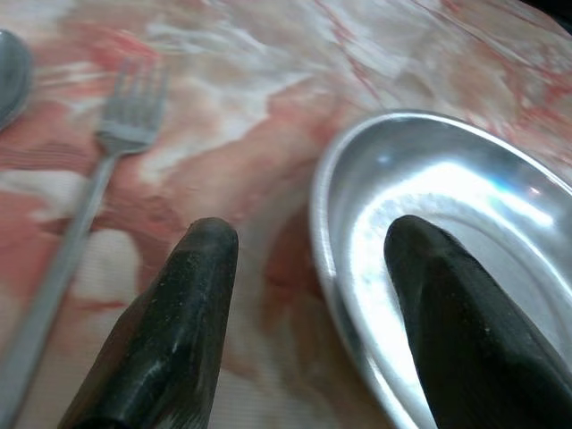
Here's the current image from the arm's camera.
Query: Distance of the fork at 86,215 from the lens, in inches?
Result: 5.1in
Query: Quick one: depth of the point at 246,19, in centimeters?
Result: 27.4cm
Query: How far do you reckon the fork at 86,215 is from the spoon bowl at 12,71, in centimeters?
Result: 6.9cm
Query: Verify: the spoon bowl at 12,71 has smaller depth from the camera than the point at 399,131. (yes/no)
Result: yes
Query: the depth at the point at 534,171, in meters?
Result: 0.211m
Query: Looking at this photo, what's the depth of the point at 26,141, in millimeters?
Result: 142mm
